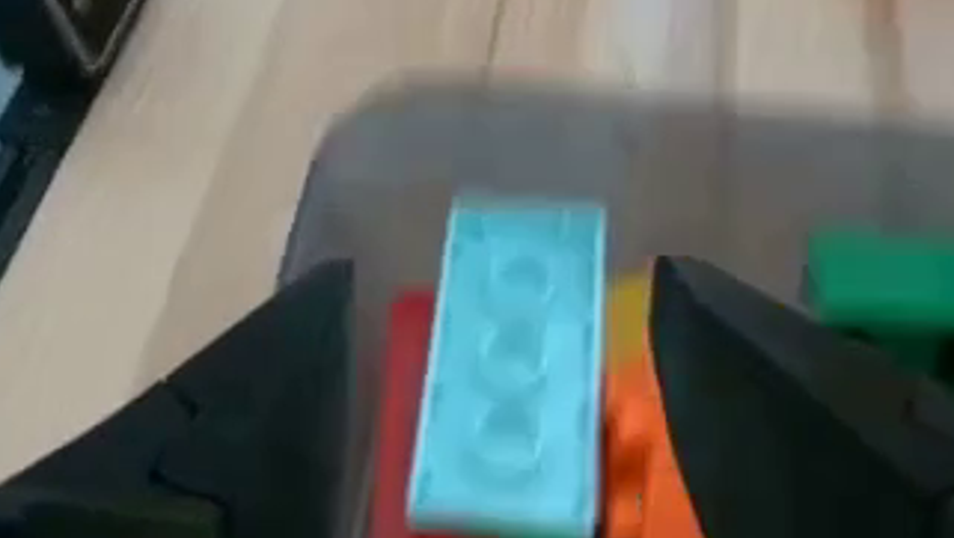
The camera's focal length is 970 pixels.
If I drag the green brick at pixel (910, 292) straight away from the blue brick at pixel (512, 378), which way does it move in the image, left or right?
Right
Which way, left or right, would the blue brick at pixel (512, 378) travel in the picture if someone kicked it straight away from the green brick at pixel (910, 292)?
Left
